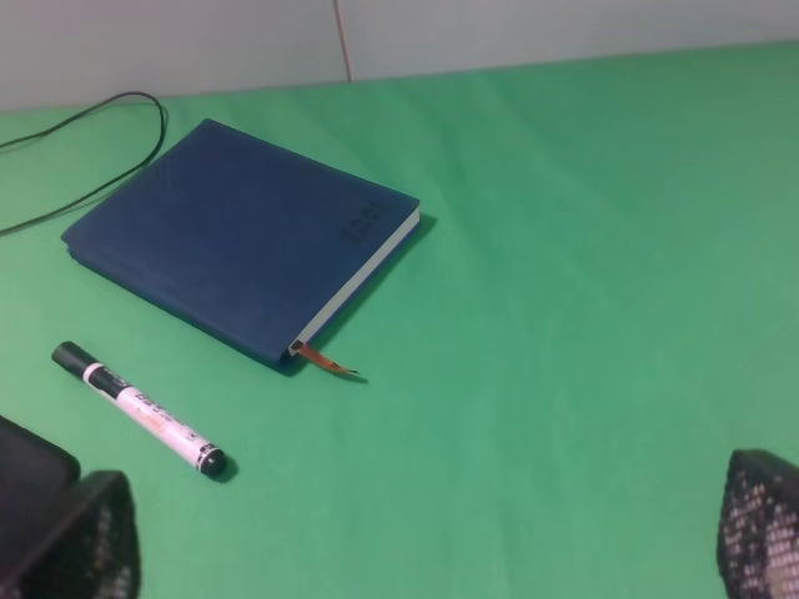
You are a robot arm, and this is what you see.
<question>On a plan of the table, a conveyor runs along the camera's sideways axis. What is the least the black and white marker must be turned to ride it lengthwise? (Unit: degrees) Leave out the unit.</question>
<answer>38</answer>
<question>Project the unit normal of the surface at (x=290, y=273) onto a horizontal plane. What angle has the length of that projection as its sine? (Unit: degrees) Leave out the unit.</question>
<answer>1</answer>
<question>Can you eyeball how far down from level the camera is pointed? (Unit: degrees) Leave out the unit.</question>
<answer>47</answer>
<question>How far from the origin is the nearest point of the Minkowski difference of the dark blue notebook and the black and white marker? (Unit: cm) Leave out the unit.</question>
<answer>5.1</answer>
